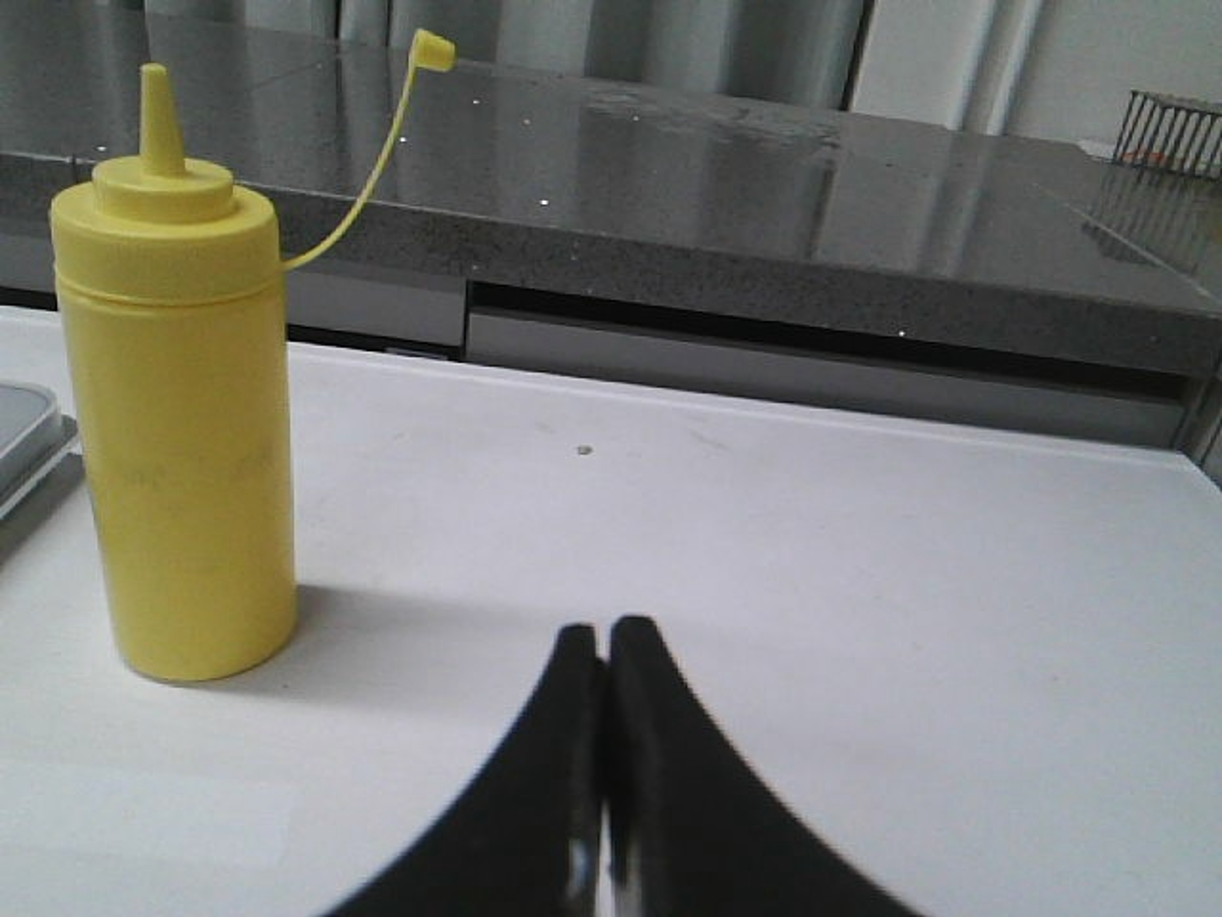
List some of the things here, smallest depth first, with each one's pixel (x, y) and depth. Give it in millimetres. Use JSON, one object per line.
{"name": "yellow squeeze bottle", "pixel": [170, 270], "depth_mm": 264}
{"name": "black wire rack", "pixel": [1163, 132], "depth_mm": 1016}

